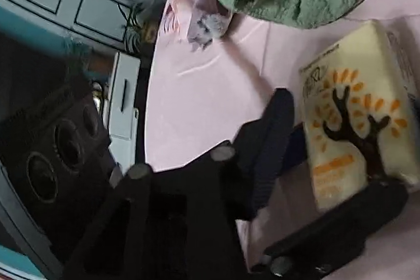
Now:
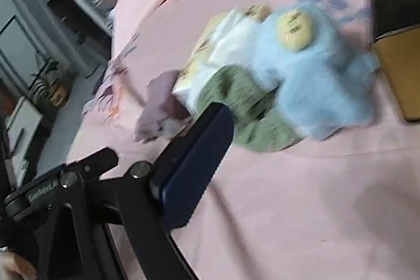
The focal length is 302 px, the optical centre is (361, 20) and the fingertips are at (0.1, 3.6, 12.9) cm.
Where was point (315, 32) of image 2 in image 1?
out of view
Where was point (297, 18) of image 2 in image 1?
out of view
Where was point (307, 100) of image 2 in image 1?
out of view
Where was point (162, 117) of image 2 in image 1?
[200, 16]
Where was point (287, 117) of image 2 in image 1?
out of view
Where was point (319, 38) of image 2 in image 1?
out of view
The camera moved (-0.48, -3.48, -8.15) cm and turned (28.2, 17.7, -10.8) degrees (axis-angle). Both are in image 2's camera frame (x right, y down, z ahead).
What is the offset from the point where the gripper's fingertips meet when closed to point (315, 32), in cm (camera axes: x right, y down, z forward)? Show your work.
Same point in image 1: out of view, so can't triangulate
Depth by eye ≈ 20.3 cm
Right of the camera = (x − centre x) × depth ÷ focal length = (315 − 361) × 20.3 ÷ 302 = -3.1 cm
Down from the camera = (y − centre y) × depth ÷ focal length = (32 − 20) × 20.3 ÷ 302 = 0.8 cm
Offset = (right, down, depth) − fingertips = (-3.1, 0.8, 20.3) − (0.1, 3.6, 12.9) = (-3.2, -2.8, 7.4) cm
Is that point where the fingertips would close? no
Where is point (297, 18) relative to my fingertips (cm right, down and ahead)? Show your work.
Same point in image 1: out of view, so can't triangulate
Depth by eye ≈ 19.7 cm
Right of the camera = (x − centre x) × depth ÷ focal length = (297 − 361) × 19.7 ÷ 302 = -4.2 cm
Down from the camera = (y − centre y) × depth ÷ focal length = (18 − 20) × 19.7 ÷ 302 = -0.1 cm
Offset = (right, down, depth) − fingertips = (-4.2, -0.1, 19.7) − (0.1, 3.6, 12.9) = (-4.3, -3.7, 6.8) cm
Is that point where the fingertips would close? no
